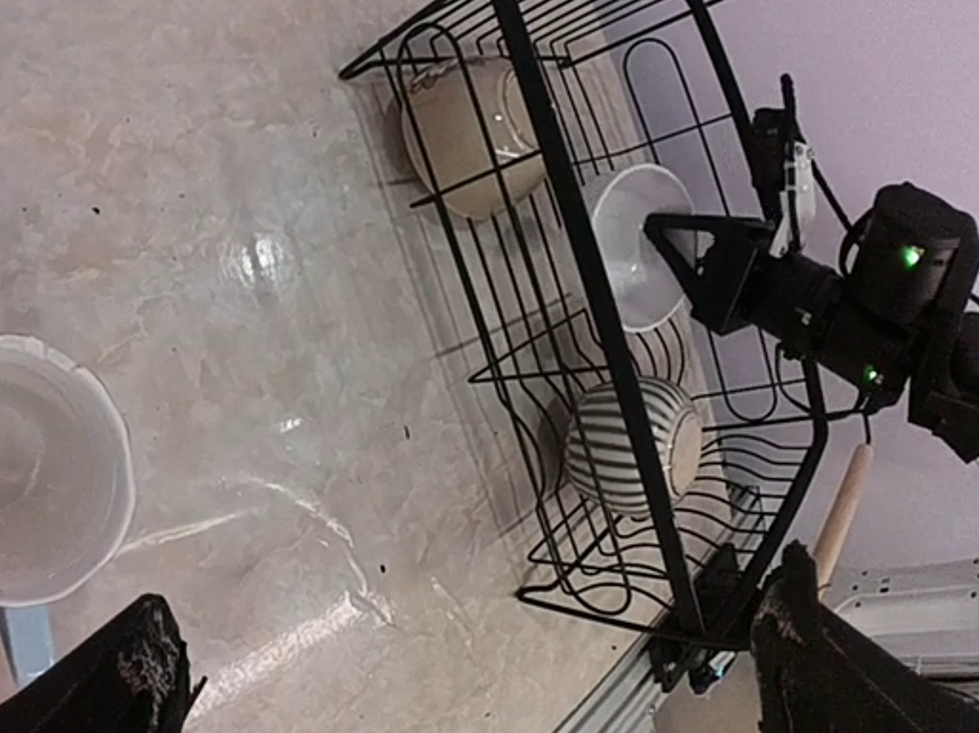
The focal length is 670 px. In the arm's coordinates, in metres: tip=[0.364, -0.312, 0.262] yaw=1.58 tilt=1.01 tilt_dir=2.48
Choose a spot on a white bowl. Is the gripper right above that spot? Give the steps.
White bowl: pixel (648, 294)
Spot straight below the gripper: (82, 520)
Gap right in the picture ~ 0.328 m
Gap up in the picture ~ 0.146 m
Picture right, in the arm's axes = (cos(yaw), sin(yaw)) = (cos(1.58), sin(1.58)) = (-0.009, 1.000)
Picture up, in the arm's axes = (-sin(yaw), cos(yaw)) = (-1.000, -0.009)
Move = gap right * picture right + gap up * picture up = 0.328 * (-0.009, 1.000) + 0.146 * (-1.000, -0.009) = (-0.149, 0.327) m
Target = tip + move = (0.364, -0.312) + (-0.149, 0.327) = (0.215, 0.015) m
Length of the move = sqrt((-0.149)**2 + 0.327**2) = 0.359 m
Lined up (within 0.02 m)? 0.359 >= 0.02, so no
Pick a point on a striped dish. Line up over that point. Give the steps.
Striped dish: pixel (597, 446)
Spot straight below the gripper: (82, 520)
Gap right in the picture ~ 0.318 m
Gap up in the picture ~ 0.044 m
Picture right, in the arm's axes = (cos(yaw), sin(yaw)) = (cos(1.58), sin(1.58)) = (-0.009, 1.000)
Picture up, in the arm's axes = (-sin(yaw), cos(yaw)) = (-1.000, -0.009)
Move = gap right * picture right + gap up * picture up = 0.318 * (-0.009, 1.000) + 0.044 * (-1.000, -0.009) = (-0.047, 0.318) m
Target = tip + move = (0.364, -0.312) + (-0.047, 0.318) = (0.317, 0.006) m
Length of the move = sqrt((-0.047)**2 + 0.318**2) = 0.321 m
Lined up to begin with (within 0.02 m)? 0.321 >= 0.02, so no
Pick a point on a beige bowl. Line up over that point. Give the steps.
Beige bowl: pixel (440, 99)
Spot straight below the gripper: (82, 520)
Gap right in the picture ~ 0.177 m
Gap up in the picture ~ 0.256 m
Picture right, in the arm's axes = (cos(yaw), sin(yaw)) = (cos(1.58), sin(1.58)) = (-0.009, 1.000)
Picture up, in the arm's axes = (-sin(yaw), cos(yaw)) = (-1.000, -0.009)
Move = gap right * picture right + gap up * picture up = 0.177 * (-0.009, 1.000) + 0.256 * (-1.000, -0.009) = (-0.258, 0.175) m
Target = tip + move = (0.364, -0.312) + (-0.258, 0.175) = (0.106, -0.137) m
Length of the move = sqrt((-0.258)**2 + 0.175**2) = 0.312 m
Lined up to begin with (within 0.02 m)? 0.312 >= 0.02, so no
